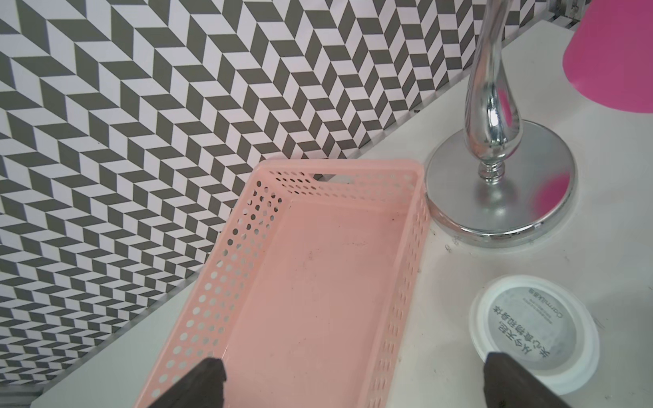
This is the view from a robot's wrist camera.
Could you estimate how far the lidded cup at [532, 326] is from the camera?
(a) 31.8cm
(b) 17.1cm
(b)

How far is the surface at [545, 124] from the lidded cup at [532, 326]?
(a) 62.0cm
(b) 99.5cm
(c) 24.1cm
(d) 38.7cm
(c)

Out of the surface at [190, 241] and the silver stand at [501, 192], which one is the farther away?
(a) the surface at [190, 241]
(b) the silver stand at [501, 192]
(a)

How far off is the surface at [590, 59] from whoever took this picture?
(a) 7.9cm
(b) 36.3cm
(c) 16.9cm
(c)

the camera and the surface at [264, 171] less than 30cm apart?
(a) Yes
(b) No
(b)

What's the distance to the surface at [90, 127] from the camera position?
(a) 20.2cm
(b) 30.4cm
(c) 45.7cm
(b)

